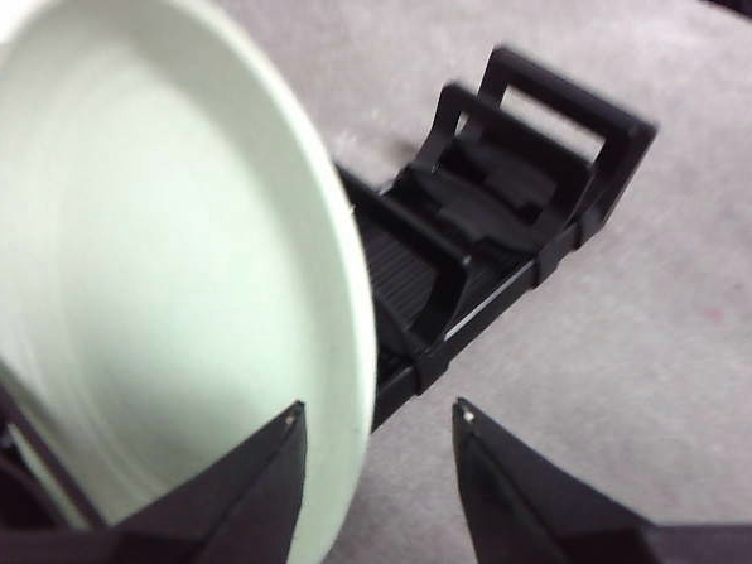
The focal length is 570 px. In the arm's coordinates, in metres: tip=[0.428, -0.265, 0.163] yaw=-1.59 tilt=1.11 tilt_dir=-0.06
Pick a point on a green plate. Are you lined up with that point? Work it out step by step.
Green plate: at (158, 252)
Going straight down, the gripper lands at: (377, 435)
Error right in the image ≈ -0.076 m
Error up in the image ≈ 0.080 m
Image right, in the arm's axes = (cos(yaw), sin(yaw)) = (cos(-1.59), sin(-1.59)) = (-0.019, -1.000)
Image up, in the arm's axes = (-sin(yaw), cos(yaw)) = (1.000, -0.019)
Move = error right × image right + error up × image up = -0.076 × (-0.019, -1.000) + 0.080 × (1.000, -0.019) = (0.081, 0.074) m
Goal = tip + move = (0.428, -0.265) + (0.081, 0.074) = (0.509, -0.191) m
Distance to move = √(0.081² + 0.074²) = 0.110 m
Lined up (within 0.02 m)? 0.110 ≥ 0.02, so no
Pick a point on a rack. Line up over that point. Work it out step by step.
Rack: at (497, 215)
Going straight down, the gripper lands at: (377, 435)
Error right in the image ≈ 0.083 m
Error up in the image ≈ 0.217 m
Image right, in the arm's axes = (cos(yaw), sin(yaw)) = (cos(-1.59), sin(-1.59)) = (-0.019, -1.000)
Image up, in the arm's axes = (-sin(yaw), cos(yaw)) = (1.000, -0.019)
Move = error right × image right + error up × image up = 0.083 × (-0.019, -1.000) + 0.217 × (1.000, -0.019) = (0.215, -0.087) m
Goal = tip + move = (0.428, -0.265) + (0.215, -0.087) = (0.643, -0.352) m
Distance to move = √(0.215² + (-0.087)²) = 0.232 m
Lined up to begin with (within 0.02 m)? 0.232 ≥ 0.02, so no
